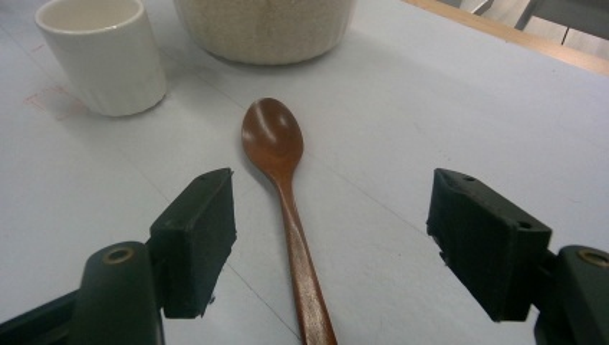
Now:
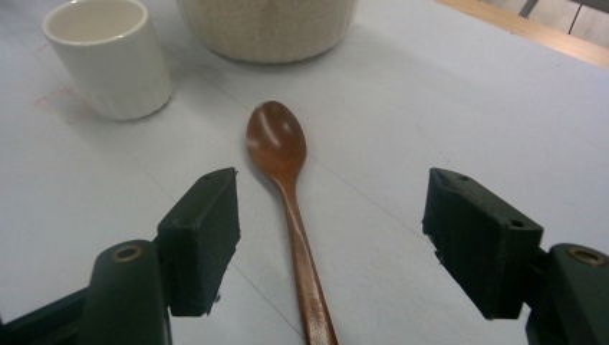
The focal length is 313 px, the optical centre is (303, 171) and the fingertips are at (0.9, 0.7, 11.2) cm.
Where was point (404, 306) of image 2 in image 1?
[408, 306]
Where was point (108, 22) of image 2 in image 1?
[102, 13]
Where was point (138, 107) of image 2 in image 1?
[131, 103]
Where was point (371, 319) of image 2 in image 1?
[373, 319]
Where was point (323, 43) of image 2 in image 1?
[321, 45]
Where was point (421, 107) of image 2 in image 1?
[420, 108]
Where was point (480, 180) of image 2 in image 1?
[485, 180]
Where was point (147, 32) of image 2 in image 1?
[142, 25]
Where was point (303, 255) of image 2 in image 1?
[300, 251]
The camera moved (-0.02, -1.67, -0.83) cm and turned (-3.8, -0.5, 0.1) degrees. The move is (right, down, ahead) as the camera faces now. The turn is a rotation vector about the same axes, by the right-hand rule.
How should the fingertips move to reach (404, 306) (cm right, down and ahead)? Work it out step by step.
Same point in image 1: (408, 306)
Lens distortion: small
Corrected for the turn = (408, 306) rotated by (3.8, 0.5, -0.1) degrees = (409, 282)
Disparity in y = 282 - 306 = -24 px
Pixels from centre = 282 - 171 = 111 px
Depth = (focal length × move down - pixels from centre × move ahead) / disparity = (313 × (-1.67) - 111 × (-0.83)) / (-24) = (-522.71 - (-92.13)) / (-24) = -430.58 / (-24) = 17.9 cm
Right of the camera = (x - centre x) × depth / focal length = (404 - 303) × 17.9 / 313 = 5.8 cm
Down from the camera = (y - centre y) × depth / focal length = (306 - 171) × 17.9 / 313 = 7.7 cm
Offset = (right, down, depth) - fingertips = (5.8, 7.7, 17.9) - (0.9, 0.7, 11.2) = (4.9, 7.0, 6.7) cm
Between the fingers? no
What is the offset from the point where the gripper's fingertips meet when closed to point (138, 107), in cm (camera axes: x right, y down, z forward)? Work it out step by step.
Same point in image 1: (131, 103)
Lens distortion: small
Corrected for the turn = (131, 103) rotated by (3.8, 0.5, -0.1) degrees = (132, 82)
Disparity in y = 82 - 107 = -25 px
Pixels from centre = 82 - 171 = -89 px
Depth = (focal length × move down - pixels from centre × move ahead) / disparity = (313 × (-1.67) - (-89) × (-0.83)) / (-25) = (-522.71 - 73.87) / (-25) = -596.58 / (-25) = 23.9 cm
Right of the camera ≈ -12.7 cm
Down from the camera ≈ -5.0 cm
Offset = (right, down, depth) - fingertips = (-12.7, -5.0, 23.9) - (0.9, 0.7, 11.2) = (-13.6, -5.7, 12.7) cm
Between the fingers? no
